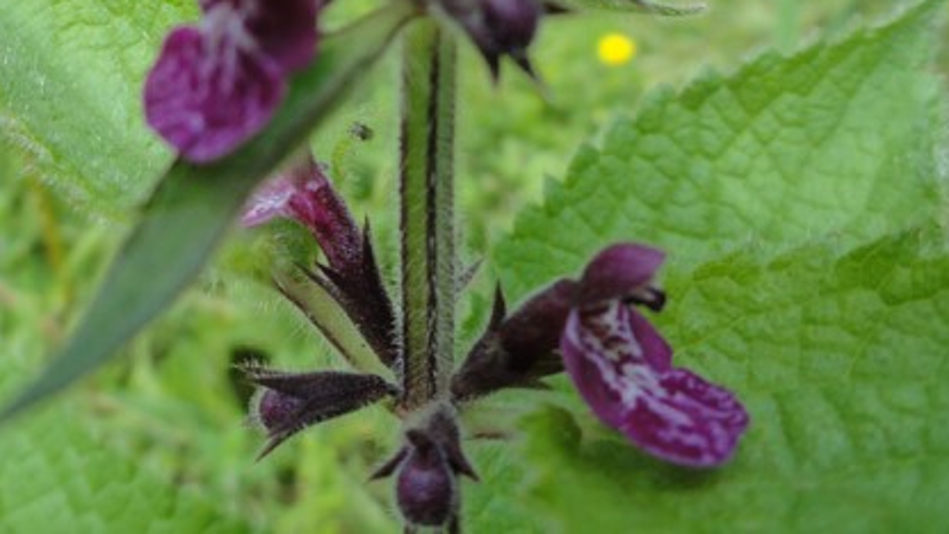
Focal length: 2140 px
Tell me the distance between the camera and the green leaf at x=206, y=211.
Options: 18 centimetres | 12 centimetres
12 centimetres
